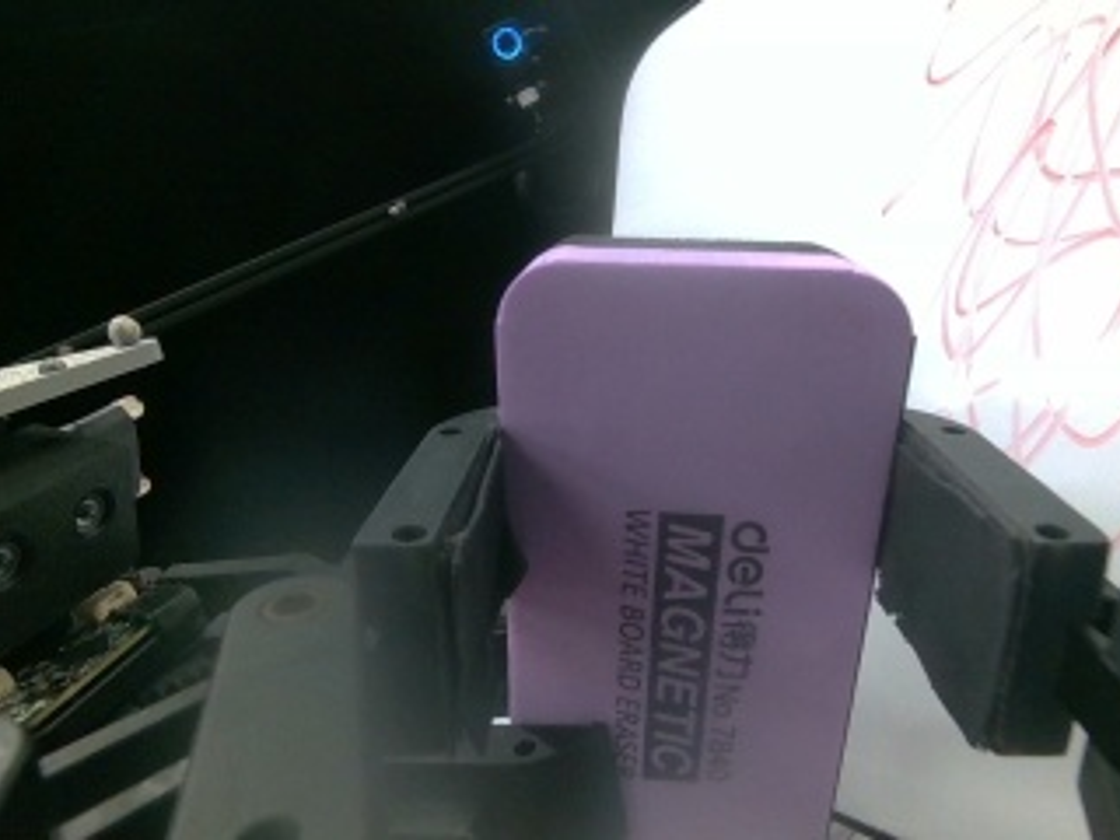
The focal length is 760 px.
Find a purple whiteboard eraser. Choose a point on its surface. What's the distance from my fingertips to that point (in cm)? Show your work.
Where the fingertips would meet: at (685, 463), depth ≈ 11.2 cm
Purple whiteboard eraser: at (705, 358), depth ≈ 8.4 cm
Forward = object depth - fingertip depth = 8.4 - 11.2 = -2.8 cm
Right of the fingertips ≈ 0.0 cm
Down from the fingertips ≈ -1.3 cm
Distance = sqrt(forward^2 + right^2 + down^2) = sqrt((-2.8)^2 + 0.0^2 + (-1.3)^2) = 3.1 cm
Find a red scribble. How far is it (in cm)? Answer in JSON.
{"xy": [1044, 78], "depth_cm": 18.8}
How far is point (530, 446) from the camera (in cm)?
8.5
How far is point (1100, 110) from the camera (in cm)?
17.5
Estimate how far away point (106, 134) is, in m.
1.07
